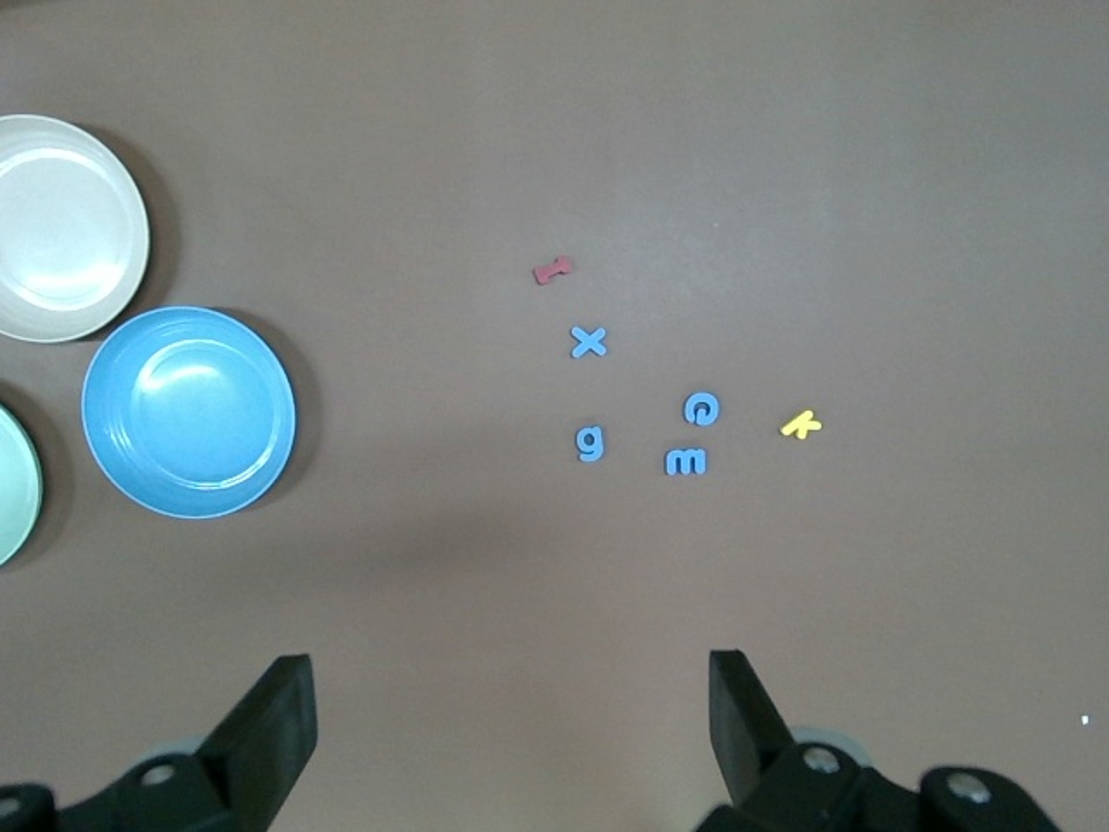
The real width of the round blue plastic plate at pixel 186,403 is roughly 191 millimeters.
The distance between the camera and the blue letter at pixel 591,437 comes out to 637 millimeters.
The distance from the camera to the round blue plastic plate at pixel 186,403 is 628 millimeters.
